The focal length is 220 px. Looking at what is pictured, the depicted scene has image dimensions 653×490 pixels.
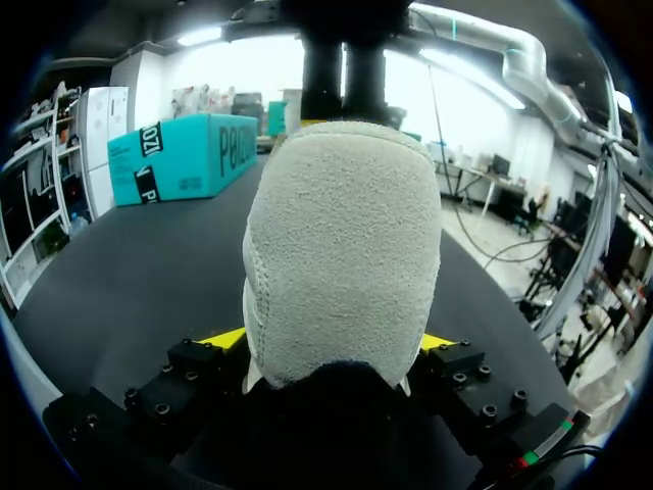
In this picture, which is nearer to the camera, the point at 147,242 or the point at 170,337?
the point at 170,337

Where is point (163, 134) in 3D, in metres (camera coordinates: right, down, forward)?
(-0.290, -0.206, 0.259)

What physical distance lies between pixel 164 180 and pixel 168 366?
0.392m

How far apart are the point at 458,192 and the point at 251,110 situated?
139.69 inches

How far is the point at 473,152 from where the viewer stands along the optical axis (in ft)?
9.371

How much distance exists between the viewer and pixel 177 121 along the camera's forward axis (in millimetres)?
254

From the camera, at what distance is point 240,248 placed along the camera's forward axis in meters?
0.220

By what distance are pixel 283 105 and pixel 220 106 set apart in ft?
3.299

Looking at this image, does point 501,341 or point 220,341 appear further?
point 501,341

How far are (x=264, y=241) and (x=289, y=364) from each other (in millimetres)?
41

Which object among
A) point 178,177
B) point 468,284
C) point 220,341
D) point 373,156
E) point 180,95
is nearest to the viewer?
point 373,156

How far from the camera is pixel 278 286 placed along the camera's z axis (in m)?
0.061

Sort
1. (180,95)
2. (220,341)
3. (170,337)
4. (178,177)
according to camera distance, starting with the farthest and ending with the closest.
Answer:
1. (180,95)
2. (178,177)
3. (170,337)
4. (220,341)

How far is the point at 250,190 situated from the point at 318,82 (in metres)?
0.346

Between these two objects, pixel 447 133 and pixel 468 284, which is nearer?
pixel 468 284

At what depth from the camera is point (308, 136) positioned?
5.8cm

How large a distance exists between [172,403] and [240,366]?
44 millimetres

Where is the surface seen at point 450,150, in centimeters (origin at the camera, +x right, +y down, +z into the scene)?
(187.7, -151.0, 262.8)

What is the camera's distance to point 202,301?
0.488 ft

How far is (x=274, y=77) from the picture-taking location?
85.88 inches

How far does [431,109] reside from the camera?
8.155ft

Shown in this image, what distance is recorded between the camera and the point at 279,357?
0.064 metres

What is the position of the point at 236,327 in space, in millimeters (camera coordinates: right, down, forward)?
(-63, 54, 135)
